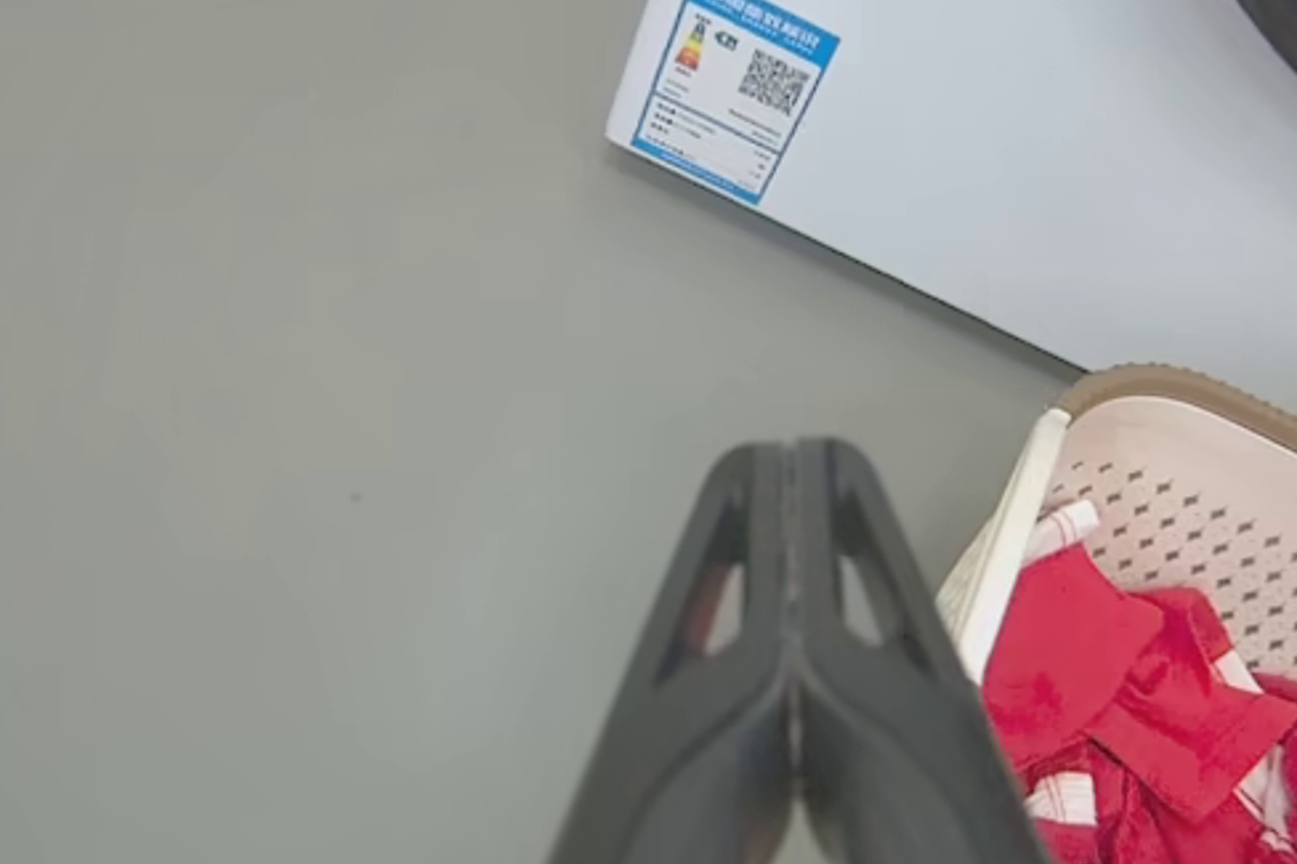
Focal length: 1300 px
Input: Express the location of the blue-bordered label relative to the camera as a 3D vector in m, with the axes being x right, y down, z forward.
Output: [-0.035, -0.144, 0.582]
